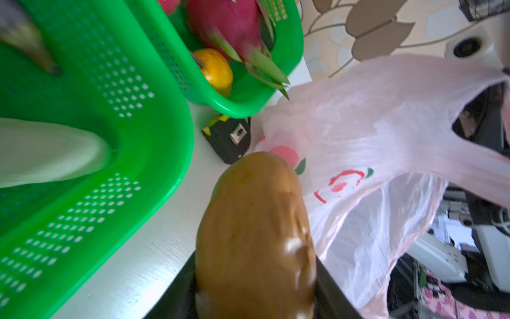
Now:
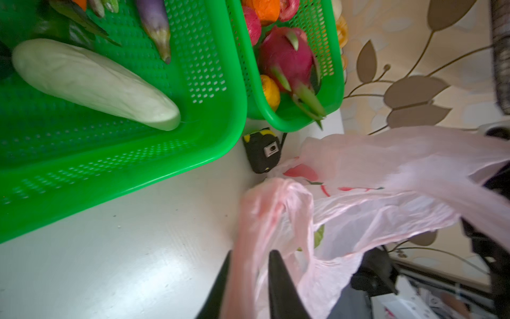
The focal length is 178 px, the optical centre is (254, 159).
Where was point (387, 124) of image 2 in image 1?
[353, 57]
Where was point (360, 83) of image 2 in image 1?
[318, 14]
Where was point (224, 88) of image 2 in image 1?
[150, 94]
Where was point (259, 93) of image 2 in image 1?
[200, 83]
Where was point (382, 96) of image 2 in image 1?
[344, 25]
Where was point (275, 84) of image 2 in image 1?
[220, 56]
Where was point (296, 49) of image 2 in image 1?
[234, 1]
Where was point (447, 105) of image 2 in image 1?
[410, 20]
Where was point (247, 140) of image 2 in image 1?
[208, 134]
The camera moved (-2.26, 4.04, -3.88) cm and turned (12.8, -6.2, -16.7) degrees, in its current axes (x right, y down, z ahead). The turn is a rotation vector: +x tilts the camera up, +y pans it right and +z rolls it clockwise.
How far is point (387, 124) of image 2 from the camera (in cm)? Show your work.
In image 1: (353, 57)
Lens distortion: small, but non-square pixels can throw off triangulation
Depth by eye ~ 56.2 cm
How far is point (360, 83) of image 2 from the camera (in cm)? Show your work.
In image 1: (318, 14)
Lens distortion: small, but non-square pixels can throw off triangulation
Depth by eye ~ 57.8 cm
